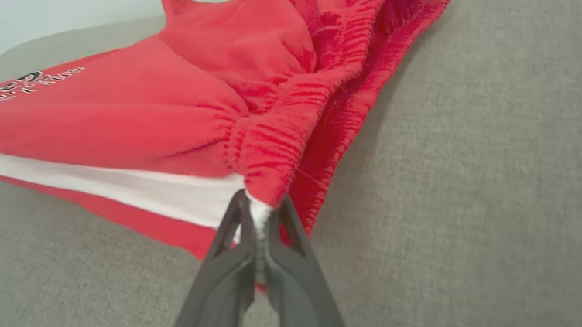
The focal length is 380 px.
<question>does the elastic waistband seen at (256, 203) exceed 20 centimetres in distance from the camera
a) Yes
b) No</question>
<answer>b</answer>
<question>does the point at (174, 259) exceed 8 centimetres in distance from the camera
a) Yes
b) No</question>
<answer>a</answer>
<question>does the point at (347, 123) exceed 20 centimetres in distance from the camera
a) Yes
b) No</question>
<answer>b</answer>
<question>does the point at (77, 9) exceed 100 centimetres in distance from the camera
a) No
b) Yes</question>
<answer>a</answer>
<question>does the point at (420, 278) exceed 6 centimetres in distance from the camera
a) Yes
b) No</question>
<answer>a</answer>
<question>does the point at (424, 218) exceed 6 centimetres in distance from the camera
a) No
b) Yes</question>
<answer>b</answer>
